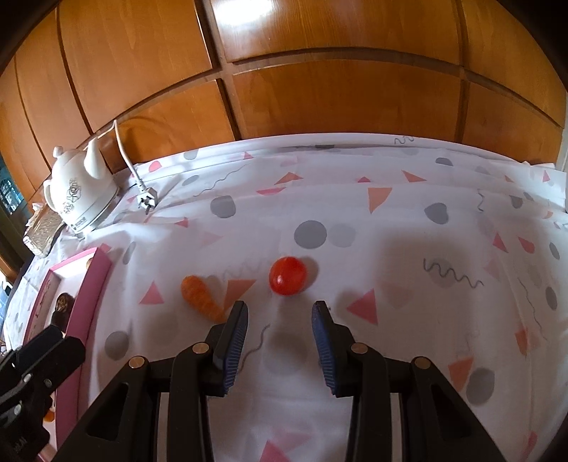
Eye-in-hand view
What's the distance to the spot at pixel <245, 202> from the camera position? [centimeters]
22.3cm
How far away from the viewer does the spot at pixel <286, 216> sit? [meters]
0.218m
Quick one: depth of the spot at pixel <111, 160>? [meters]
0.384m
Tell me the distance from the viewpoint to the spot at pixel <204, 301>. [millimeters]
159mm
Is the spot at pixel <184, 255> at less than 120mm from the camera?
No
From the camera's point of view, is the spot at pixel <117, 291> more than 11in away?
No
